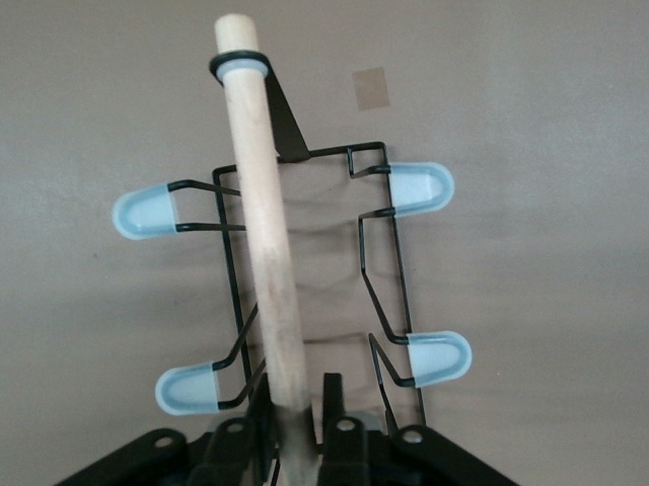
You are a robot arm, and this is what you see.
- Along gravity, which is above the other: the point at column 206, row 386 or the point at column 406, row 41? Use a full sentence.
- Of the point at column 206, row 386 and the point at column 406, row 41, the point at column 206, row 386 is higher.
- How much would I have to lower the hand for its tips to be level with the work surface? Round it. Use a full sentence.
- The fingertips are 14 cm off the work surface.
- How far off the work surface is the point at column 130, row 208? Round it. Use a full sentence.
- The point at column 130, row 208 is 15 cm above the work surface.
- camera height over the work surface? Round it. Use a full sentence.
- The camera is 30 cm above the work surface.
